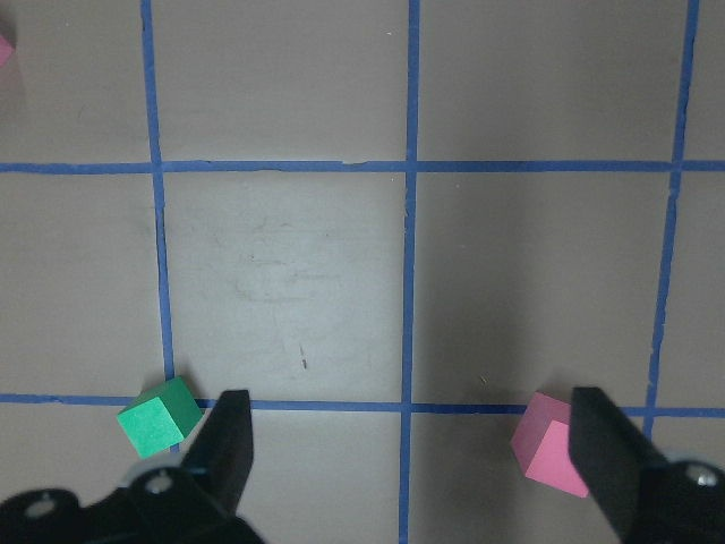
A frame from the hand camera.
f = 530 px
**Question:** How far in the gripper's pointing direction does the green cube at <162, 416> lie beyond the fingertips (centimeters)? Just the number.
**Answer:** 30.3

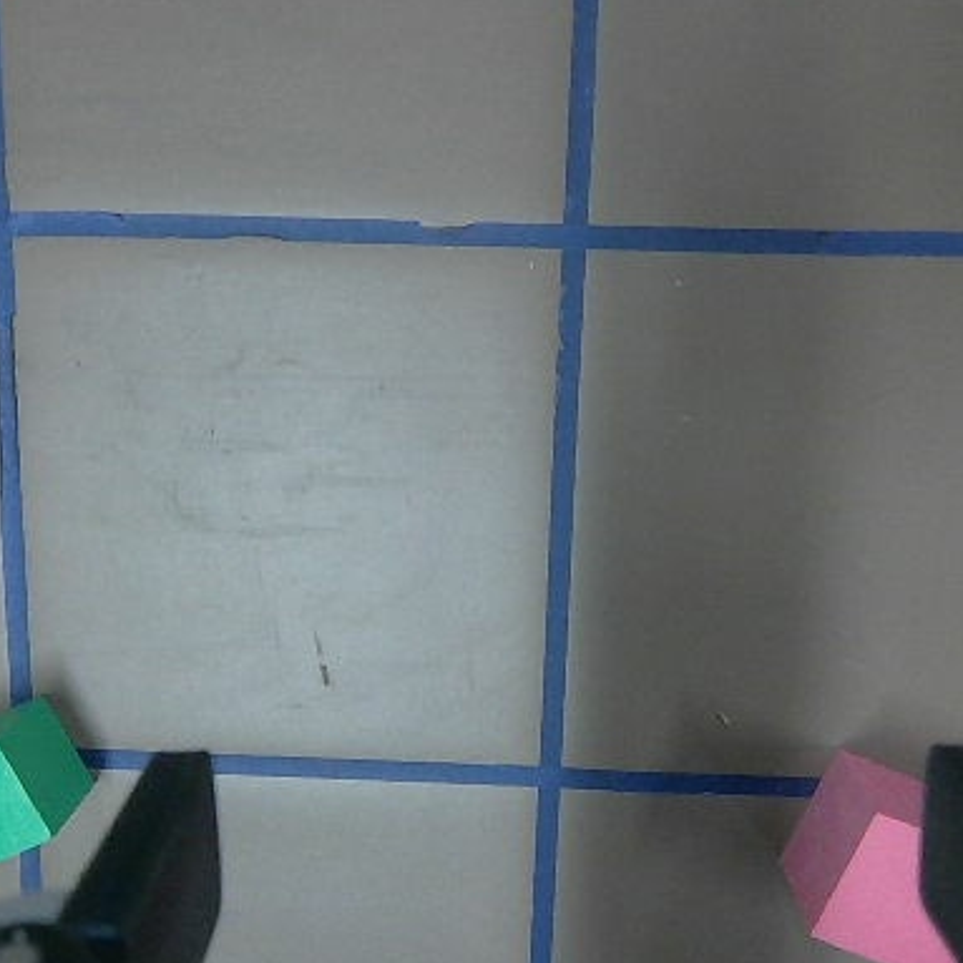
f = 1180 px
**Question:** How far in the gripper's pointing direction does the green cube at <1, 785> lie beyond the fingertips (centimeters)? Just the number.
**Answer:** 30.0

